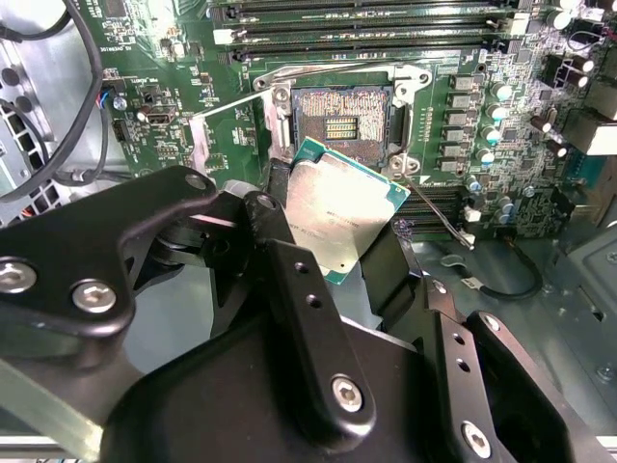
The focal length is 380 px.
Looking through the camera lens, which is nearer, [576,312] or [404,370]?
[404,370]

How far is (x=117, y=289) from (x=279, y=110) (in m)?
0.181

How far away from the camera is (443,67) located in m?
0.214

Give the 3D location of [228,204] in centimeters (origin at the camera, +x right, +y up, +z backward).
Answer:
(-2.4, 0.7, -11.5)

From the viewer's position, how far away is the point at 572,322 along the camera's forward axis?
219 mm

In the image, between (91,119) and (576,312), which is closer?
(576,312)

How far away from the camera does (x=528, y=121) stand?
23.2cm

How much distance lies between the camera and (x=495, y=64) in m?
0.213

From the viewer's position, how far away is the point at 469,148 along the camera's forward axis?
242mm

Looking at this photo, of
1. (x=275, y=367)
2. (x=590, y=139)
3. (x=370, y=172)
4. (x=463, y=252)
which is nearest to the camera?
(x=275, y=367)

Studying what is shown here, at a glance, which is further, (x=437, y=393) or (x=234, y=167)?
(x=234, y=167)

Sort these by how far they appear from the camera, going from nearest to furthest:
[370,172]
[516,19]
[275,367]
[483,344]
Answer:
[275,367]
[483,344]
[370,172]
[516,19]

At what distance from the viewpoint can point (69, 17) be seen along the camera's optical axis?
20.8 centimetres

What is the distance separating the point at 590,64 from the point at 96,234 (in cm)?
24.7

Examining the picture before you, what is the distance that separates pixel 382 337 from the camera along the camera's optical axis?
0.294 ft

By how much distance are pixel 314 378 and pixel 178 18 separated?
20.9 cm

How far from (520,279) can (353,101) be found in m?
0.161

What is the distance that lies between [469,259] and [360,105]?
0.446 ft

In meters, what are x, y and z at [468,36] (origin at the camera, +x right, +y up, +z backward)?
(0.087, 0.104, -0.204)

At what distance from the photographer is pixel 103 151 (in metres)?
0.249

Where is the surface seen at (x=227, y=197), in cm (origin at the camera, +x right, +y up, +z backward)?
(-2.5, 1.0, -11.7)

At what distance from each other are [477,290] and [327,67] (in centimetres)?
17.1

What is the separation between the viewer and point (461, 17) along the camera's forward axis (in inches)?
7.80
